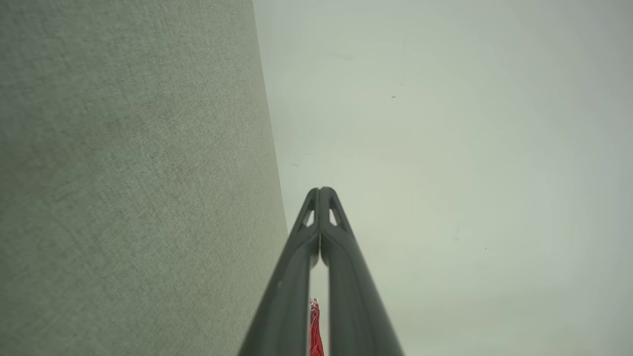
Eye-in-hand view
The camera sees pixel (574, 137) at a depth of 0.445 m.
